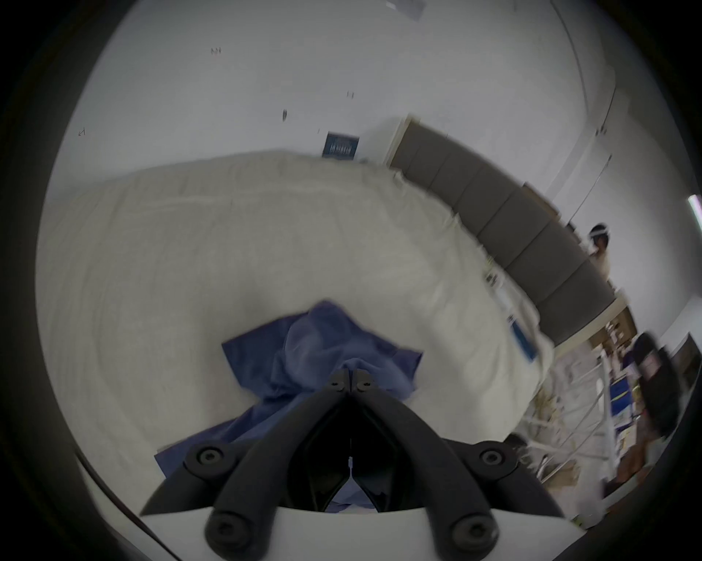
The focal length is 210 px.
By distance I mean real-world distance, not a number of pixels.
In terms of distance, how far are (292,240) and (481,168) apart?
696mm

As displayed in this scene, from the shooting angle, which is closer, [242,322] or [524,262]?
[242,322]

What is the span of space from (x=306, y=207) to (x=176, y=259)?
13.17 inches

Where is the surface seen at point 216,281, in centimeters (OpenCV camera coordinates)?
(-22.8, 0.1, 30.4)

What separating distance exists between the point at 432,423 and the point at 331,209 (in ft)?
1.746

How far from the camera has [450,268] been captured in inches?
20.53

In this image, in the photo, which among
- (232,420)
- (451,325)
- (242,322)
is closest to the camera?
(232,420)

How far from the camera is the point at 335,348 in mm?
285

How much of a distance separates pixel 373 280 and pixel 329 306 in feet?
0.384

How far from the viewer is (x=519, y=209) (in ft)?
1.628

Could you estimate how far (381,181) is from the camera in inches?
30.81

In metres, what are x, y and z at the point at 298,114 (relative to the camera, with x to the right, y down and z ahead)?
(-0.229, -0.720, 0.689)

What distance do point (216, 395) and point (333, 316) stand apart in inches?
8.39

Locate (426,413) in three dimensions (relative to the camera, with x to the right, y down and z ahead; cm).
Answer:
(12.1, 21.5, 27.7)

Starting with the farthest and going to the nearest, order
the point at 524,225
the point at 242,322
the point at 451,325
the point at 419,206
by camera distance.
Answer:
the point at 419,206 > the point at 524,225 > the point at 451,325 > the point at 242,322

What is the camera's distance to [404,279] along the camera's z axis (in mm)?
447

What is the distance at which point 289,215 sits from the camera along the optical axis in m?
0.469

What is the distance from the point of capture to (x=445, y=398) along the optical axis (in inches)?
11.90

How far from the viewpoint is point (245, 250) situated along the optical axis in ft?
1.192

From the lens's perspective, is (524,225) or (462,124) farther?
(462,124)

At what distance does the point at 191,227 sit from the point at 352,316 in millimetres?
392

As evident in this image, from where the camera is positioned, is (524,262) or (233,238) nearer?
(233,238)

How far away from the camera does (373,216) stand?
0.569 meters
